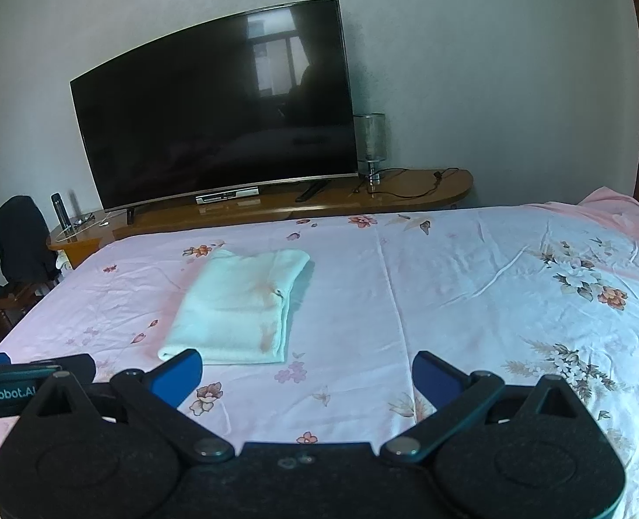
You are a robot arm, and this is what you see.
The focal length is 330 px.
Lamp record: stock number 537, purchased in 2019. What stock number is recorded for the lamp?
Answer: Stock number 537
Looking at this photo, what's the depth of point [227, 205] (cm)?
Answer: 127.7 centimeters
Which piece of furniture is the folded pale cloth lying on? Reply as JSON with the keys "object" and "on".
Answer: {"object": "folded pale cloth", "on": "bed"}
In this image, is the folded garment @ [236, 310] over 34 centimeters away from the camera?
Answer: yes
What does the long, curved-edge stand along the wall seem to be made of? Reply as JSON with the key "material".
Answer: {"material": "wood"}
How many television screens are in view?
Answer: There is one television screen.
